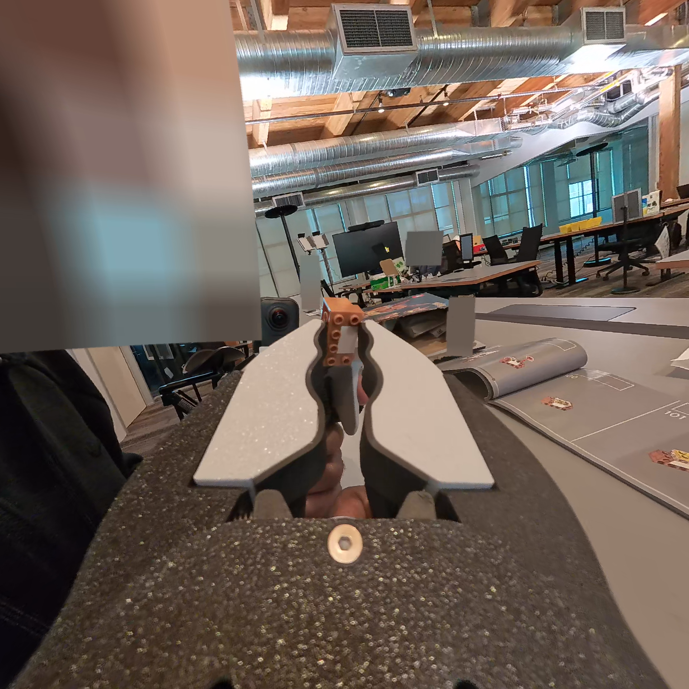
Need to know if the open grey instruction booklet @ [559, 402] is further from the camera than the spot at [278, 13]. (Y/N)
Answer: N
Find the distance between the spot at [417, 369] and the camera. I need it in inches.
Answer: 3.8 in
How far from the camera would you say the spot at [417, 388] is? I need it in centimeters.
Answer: 8.9 cm
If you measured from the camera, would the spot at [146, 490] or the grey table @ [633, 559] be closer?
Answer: the spot at [146, 490]
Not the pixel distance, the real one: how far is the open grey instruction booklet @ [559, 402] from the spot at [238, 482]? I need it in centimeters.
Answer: 33.4 cm
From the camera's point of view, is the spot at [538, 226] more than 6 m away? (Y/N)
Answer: N
